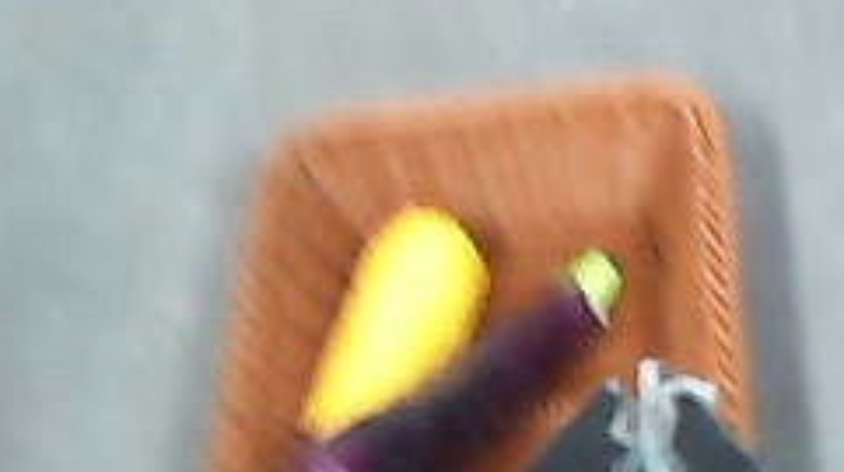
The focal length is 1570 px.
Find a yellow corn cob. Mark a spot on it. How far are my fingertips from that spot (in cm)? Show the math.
Where the fingertips would meet: pixel (656, 421), depth ≈ 13.4 cm
Yellow corn cob: pixel (407, 312), depth ≈ 59.6 cm
Forward = object depth − fingertip depth = 59.6 − 13.4 = 46.2 cm
Right of the fingertips ≈ -9.5 cm
Down from the fingertips ≈ 4.8 cm
Total distance = √(forward² + right² + down²) = √(46.2² + (-9.5)² + 4.8²) = 47.4 cm
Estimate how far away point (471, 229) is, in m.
0.677
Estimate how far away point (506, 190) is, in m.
0.667
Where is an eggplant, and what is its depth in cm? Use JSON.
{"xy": [400, 452], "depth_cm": 53.6}
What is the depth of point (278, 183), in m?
0.634
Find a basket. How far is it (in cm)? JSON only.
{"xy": [548, 173], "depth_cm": 66.2}
